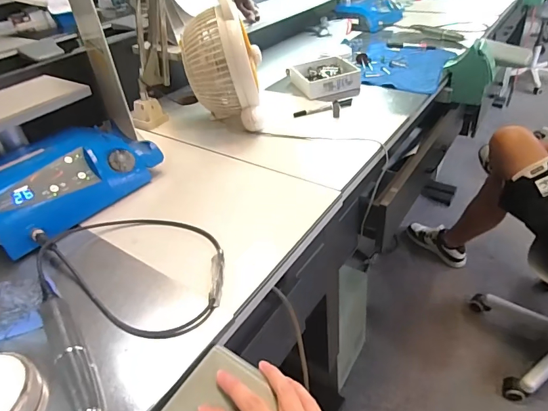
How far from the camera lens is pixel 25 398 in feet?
1.188

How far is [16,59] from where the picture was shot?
5.440 feet

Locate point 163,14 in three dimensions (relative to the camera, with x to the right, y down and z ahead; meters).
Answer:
(-0.220, -0.380, 0.749)

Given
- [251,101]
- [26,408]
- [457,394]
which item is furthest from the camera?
[457,394]

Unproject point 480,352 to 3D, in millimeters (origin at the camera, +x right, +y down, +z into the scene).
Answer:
(664, 467, 1273)

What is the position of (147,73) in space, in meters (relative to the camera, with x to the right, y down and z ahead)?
(-0.266, -0.282, 0.808)

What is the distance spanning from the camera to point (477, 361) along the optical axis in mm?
1259

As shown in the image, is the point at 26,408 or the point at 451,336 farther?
the point at 451,336

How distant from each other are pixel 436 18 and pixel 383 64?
3.698ft

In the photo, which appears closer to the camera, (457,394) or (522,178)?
(522,178)

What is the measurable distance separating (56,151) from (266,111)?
1.312ft

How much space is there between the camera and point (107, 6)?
229.8 cm

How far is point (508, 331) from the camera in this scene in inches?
52.53

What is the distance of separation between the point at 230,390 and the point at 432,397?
1.087 metres

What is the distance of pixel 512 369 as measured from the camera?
4.045 ft

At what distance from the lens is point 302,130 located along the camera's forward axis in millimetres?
777

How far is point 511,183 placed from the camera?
1.015 m

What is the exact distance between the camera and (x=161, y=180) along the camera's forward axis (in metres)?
0.666

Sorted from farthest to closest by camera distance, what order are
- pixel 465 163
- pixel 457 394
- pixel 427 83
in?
pixel 465 163 > pixel 457 394 > pixel 427 83

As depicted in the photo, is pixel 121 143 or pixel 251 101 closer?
pixel 121 143

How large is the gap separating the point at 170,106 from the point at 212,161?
1.036ft

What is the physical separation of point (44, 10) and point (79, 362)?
237.2 centimetres

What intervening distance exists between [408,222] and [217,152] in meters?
1.308
